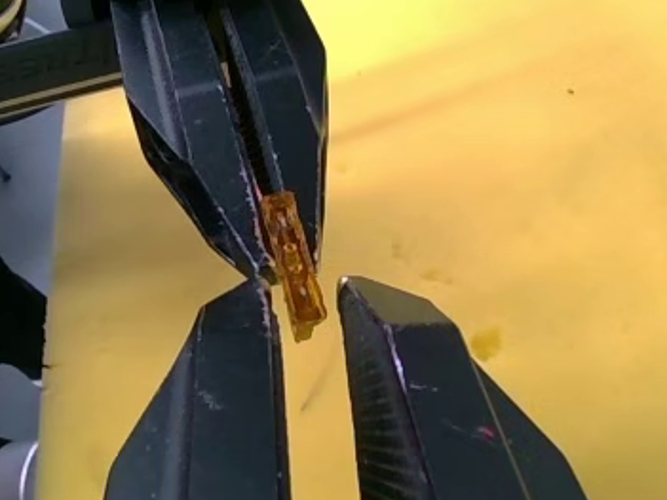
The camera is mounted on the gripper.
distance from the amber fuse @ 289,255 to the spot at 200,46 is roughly 4 cm
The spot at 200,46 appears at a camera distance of 12 cm.
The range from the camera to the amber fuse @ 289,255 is 10 cm.
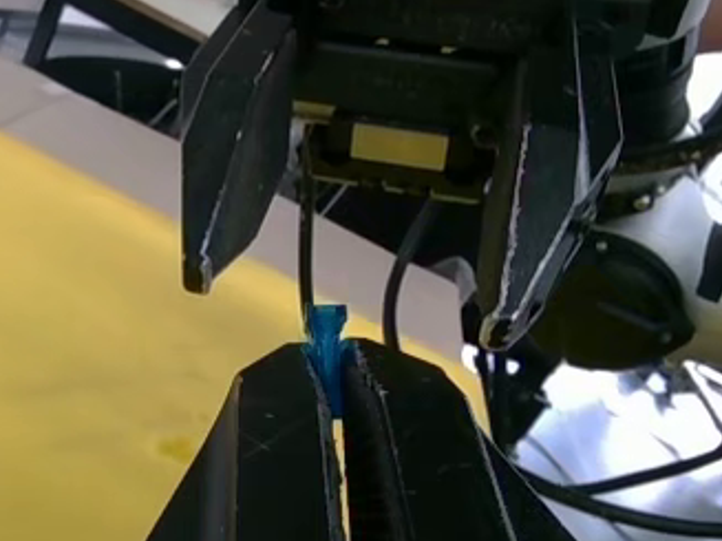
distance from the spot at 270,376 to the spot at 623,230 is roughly 26 cm
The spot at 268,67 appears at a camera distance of 15 cm.
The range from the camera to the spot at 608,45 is 16 cm.
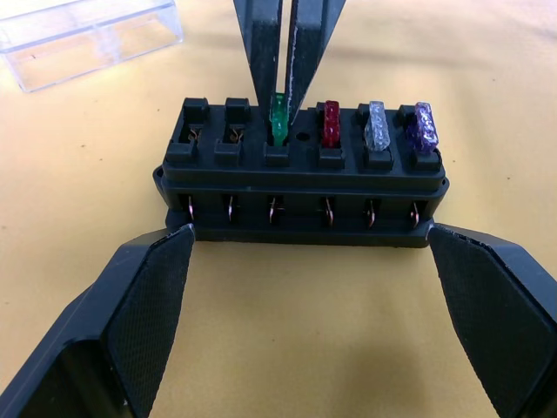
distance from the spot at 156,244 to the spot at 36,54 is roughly 19 cm
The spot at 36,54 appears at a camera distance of 20 cm.
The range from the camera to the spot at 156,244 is 8 cm.
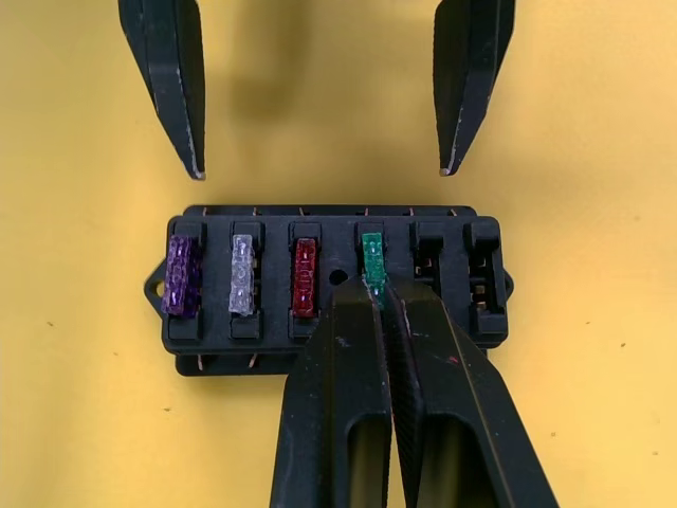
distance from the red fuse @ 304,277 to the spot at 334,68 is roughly 8 cm
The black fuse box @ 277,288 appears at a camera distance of 11 cm.
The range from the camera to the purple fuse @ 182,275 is 10 cm.
